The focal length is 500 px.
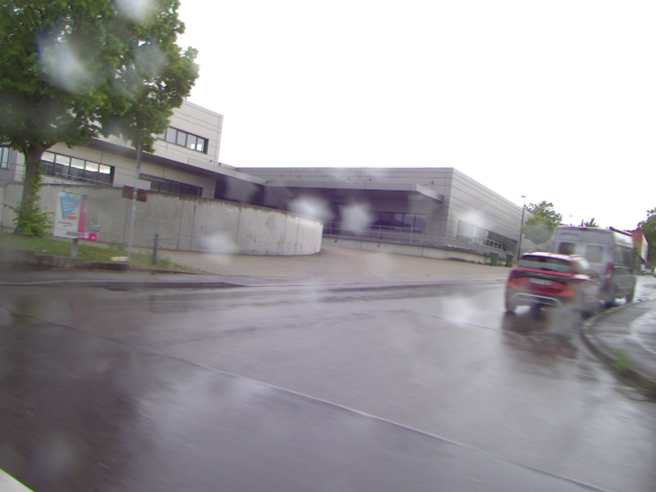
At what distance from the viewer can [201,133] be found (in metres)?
41.9

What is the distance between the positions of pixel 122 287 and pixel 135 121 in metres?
7.06

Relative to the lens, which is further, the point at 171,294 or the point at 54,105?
the point at 54,105

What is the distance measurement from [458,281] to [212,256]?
10.6 meters

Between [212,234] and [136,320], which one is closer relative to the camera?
[136,320]

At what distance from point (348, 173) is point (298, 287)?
108ft

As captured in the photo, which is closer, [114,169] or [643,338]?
[643,338]

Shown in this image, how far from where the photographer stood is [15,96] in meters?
13.0

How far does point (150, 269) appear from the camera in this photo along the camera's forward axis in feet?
41.0

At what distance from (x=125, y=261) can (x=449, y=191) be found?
3157cm

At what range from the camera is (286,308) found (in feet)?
32.0

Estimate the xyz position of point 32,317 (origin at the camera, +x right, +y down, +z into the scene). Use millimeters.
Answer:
(-4242, 984, 7199)

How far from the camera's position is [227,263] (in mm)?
18199

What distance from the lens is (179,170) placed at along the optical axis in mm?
40455

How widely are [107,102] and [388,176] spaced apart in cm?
3246

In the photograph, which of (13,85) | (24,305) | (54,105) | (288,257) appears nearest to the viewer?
(24,305)

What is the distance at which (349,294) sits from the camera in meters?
13.0

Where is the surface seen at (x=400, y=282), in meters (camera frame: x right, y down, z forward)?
(2.66, 1.28, 18.04)

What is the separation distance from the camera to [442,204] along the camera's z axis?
40266 millimetres

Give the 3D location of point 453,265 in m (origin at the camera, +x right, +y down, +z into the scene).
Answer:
(8.43, 1.24, 33.27)

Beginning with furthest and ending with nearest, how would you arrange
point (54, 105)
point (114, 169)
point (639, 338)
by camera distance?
point (114, 169), point (54, 105), point (639, 338)

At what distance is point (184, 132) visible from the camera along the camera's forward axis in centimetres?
4069

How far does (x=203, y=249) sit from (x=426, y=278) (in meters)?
9.79
